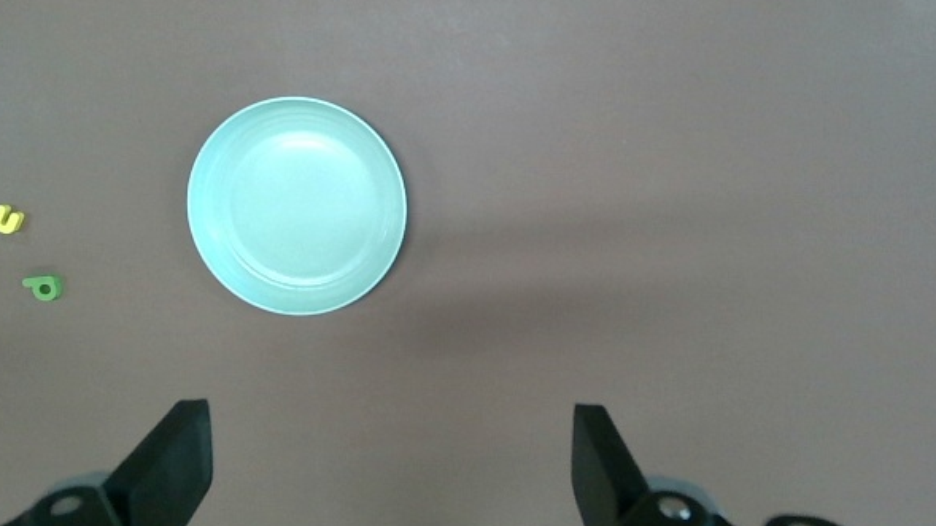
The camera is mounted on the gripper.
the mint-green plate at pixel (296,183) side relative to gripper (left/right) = left
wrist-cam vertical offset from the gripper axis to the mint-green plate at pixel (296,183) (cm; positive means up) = 2.3
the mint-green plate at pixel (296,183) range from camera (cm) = 56.9
